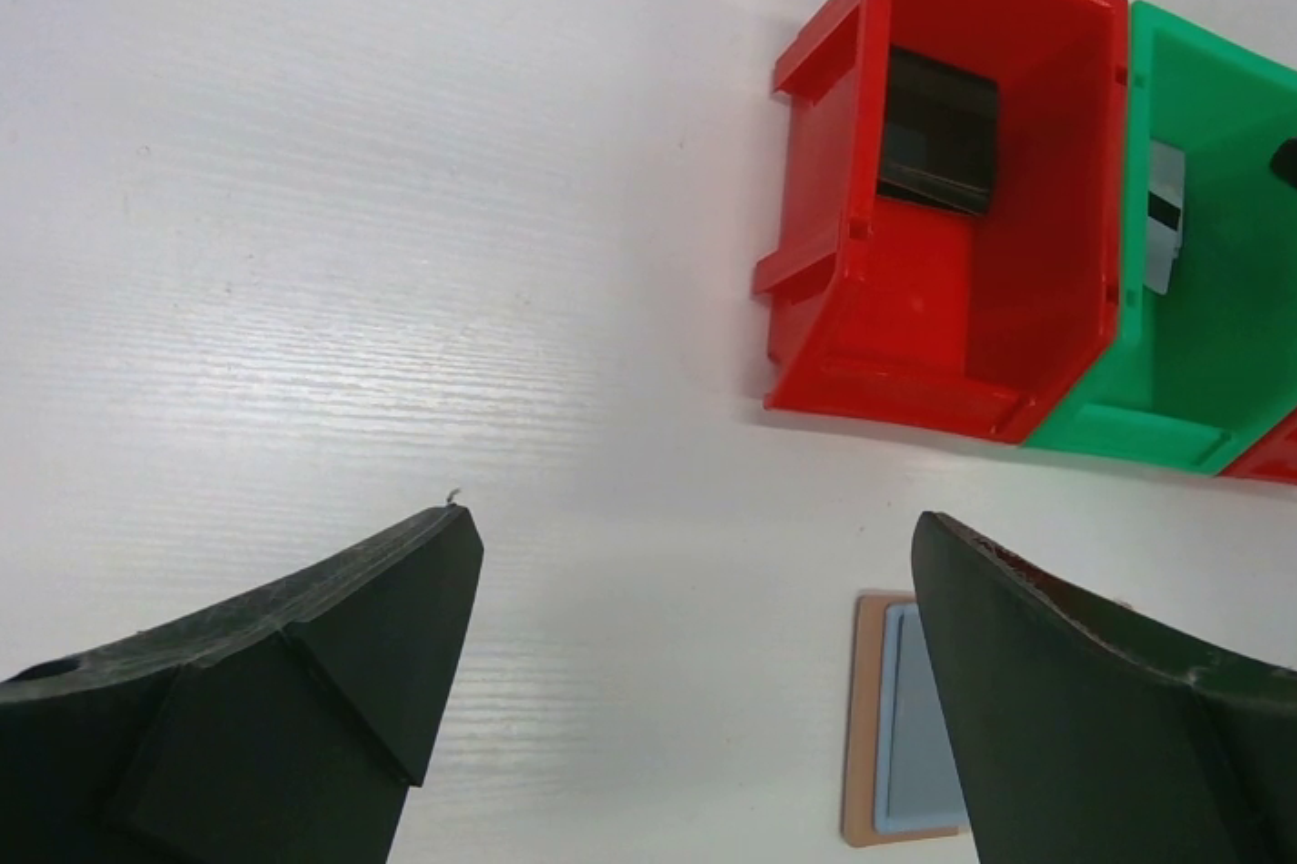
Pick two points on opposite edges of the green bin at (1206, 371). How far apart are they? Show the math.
Physical size ≈ 18.1 cm
Edges: (1161, 464), (1259, 57)
Size in the image = √((1259 - 1161)² + (464 - 57)²) = 419 px
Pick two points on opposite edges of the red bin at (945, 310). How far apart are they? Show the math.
Physical size ≈ 12.8 cm
Edges: (784, 205), (1117, 218)
Size in the image = √((1117 - 784)² + (218 - 205)²) = 333 px
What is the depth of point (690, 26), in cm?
32.3
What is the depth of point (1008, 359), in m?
0.340
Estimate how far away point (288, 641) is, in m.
0.086
